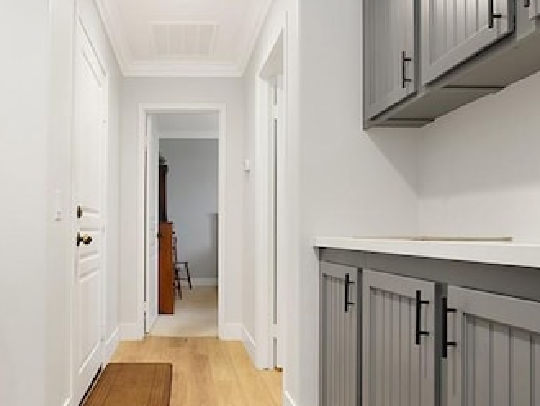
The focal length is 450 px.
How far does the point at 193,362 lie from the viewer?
320cm

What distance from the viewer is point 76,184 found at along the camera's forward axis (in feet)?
7.26

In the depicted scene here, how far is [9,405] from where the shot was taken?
145cm

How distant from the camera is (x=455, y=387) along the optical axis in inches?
43.7

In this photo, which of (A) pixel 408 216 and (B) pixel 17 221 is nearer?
(B) pixel 17 221

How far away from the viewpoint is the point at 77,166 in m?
2.24

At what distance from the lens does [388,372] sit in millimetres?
1438

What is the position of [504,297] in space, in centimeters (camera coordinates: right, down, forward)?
(46, 19, 98)

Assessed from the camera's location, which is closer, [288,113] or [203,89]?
[288,113]

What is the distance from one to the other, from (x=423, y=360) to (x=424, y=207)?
1.12 metres

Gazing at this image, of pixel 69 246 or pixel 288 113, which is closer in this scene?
pixel 69 246

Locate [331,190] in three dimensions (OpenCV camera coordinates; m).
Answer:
(0.27, -0.05, 2.21)

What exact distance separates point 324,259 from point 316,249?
9 centimetres

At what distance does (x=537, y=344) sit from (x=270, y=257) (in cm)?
244

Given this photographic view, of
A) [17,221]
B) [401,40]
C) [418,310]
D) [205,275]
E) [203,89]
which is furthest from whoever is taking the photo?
[205,275]

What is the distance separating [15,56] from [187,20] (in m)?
1.88

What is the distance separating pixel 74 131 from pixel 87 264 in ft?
2.74

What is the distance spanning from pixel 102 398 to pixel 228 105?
270cm

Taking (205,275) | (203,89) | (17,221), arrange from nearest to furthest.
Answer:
(17,221) → (203,89) → (205,275)

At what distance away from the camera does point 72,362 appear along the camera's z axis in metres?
2.06

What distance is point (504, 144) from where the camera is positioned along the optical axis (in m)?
1.78

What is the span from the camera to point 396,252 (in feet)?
4.61

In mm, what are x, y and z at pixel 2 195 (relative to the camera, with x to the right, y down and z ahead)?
(-983, -31, 1503)
